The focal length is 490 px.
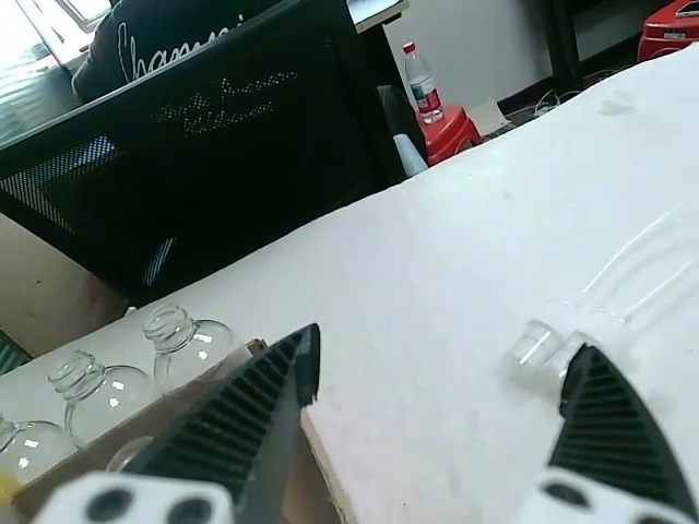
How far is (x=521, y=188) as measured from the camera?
40.6 centimetres

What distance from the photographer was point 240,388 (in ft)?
0.346

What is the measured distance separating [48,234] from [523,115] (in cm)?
206.1

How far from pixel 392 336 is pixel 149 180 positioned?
0.414m

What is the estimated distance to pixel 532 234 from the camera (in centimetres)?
35.7

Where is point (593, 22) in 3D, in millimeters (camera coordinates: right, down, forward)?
(994, -1018, 2090)

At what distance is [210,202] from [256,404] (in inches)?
23.09

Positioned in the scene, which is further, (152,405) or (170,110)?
(170,110)

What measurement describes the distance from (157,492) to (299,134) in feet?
1.935

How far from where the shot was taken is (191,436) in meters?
0.091

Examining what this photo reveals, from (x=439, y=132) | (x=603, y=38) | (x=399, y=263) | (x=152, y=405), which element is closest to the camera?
(x=152, y=405)

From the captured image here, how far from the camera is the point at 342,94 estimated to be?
60.6cm

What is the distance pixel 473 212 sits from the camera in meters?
0.408

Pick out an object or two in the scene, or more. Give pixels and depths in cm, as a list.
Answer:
- spray tops (537,343): 26.5 cm
- red-capped bottle (421,83): 152.7 cm
- dark chair (218,142): 59.3 cm

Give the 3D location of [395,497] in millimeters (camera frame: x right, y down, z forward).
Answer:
(18, 117, 246)

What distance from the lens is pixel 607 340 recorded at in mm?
250

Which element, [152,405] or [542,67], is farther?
[542,67]

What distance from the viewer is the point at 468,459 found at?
0.804ft
